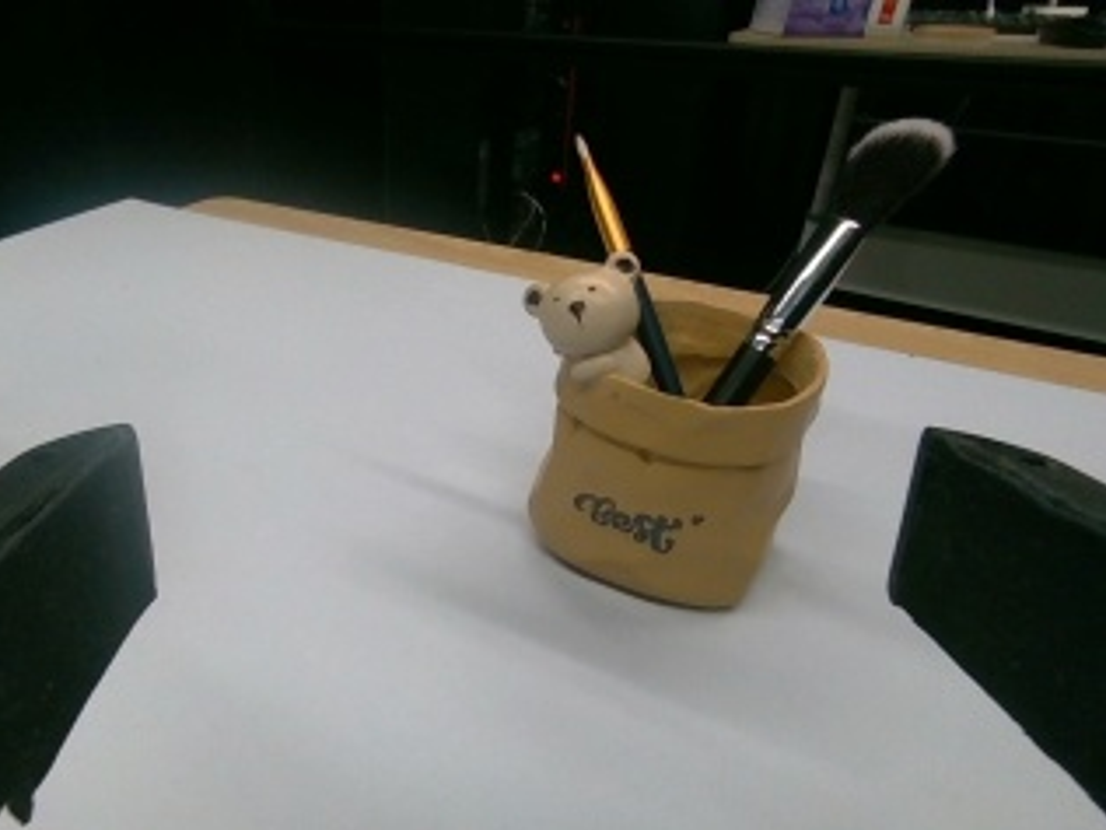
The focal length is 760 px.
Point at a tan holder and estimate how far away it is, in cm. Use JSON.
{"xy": [666, 481], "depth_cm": 21.6}
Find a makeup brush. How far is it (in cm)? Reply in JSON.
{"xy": [901, 152], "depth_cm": 21.7}
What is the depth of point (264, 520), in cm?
28.8
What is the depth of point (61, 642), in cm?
7.1
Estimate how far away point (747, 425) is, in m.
0.201
